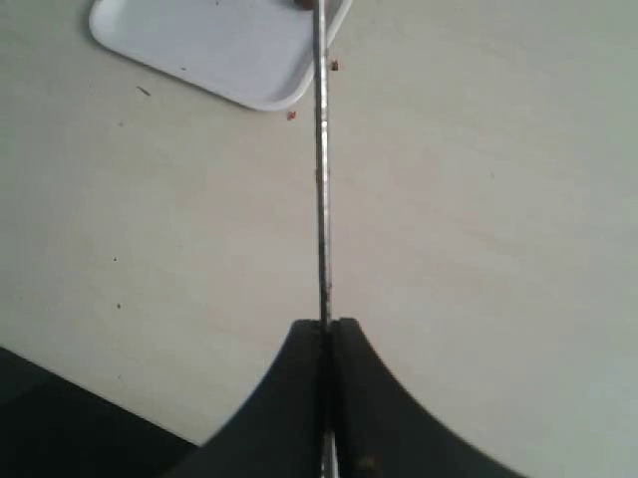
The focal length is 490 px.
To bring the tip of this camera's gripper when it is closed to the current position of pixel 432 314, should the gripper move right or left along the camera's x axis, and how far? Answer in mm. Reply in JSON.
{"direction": "right", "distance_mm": 75}

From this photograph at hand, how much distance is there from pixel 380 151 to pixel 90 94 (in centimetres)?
23.6

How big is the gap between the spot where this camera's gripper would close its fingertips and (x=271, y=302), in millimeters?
224

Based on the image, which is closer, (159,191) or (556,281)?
(556,281)

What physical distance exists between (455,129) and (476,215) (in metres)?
0.064

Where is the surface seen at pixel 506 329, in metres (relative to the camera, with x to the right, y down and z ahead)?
(0.122, 0.071, 0.320)

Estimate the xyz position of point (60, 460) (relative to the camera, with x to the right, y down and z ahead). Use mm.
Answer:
(-170, 160, 328)

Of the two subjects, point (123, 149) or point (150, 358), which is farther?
point (123, 149)

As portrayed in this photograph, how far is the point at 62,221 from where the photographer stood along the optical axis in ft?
1.221

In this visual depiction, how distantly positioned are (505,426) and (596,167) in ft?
0.596

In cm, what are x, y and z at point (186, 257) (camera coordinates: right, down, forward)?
(-9.4, 2.7, 35.5)

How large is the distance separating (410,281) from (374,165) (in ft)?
0.283

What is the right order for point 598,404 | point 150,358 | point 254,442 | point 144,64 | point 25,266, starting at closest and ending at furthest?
point 254,442
point 598,404
point 150,358
point 25,266
point 144,64

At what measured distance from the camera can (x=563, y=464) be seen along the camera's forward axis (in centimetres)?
29.9

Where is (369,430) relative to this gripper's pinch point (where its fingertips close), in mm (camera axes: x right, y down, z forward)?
(6, -3, -49)

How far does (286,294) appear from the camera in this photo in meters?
0.341

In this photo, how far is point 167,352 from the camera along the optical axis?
34.1 cm

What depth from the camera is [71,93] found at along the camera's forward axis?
1.304 feet

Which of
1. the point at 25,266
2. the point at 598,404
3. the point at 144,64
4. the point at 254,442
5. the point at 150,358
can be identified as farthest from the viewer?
the point at 144,64

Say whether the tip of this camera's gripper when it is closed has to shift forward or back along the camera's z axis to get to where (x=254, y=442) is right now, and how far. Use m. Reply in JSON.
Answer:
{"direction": "back", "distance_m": 0.051}

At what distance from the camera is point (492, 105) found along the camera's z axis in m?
0.355

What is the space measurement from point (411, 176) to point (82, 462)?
0.293 meters

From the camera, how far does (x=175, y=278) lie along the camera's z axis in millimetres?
352

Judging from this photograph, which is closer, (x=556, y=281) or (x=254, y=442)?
(x=254, y=442)

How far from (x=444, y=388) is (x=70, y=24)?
0.406m

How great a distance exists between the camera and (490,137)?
0.349m

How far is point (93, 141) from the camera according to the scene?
38.5cm
